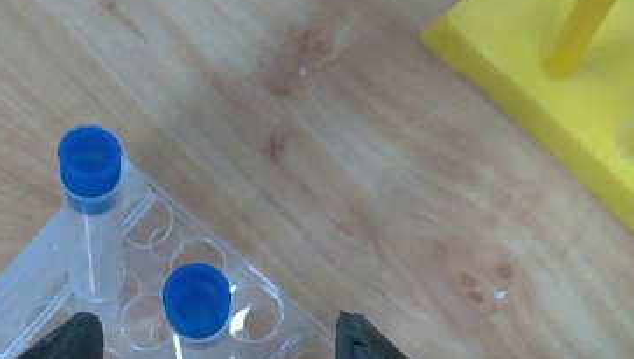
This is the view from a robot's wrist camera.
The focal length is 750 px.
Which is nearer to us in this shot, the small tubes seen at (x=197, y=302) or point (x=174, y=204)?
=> The small tubes seen at (x=197, y=302).
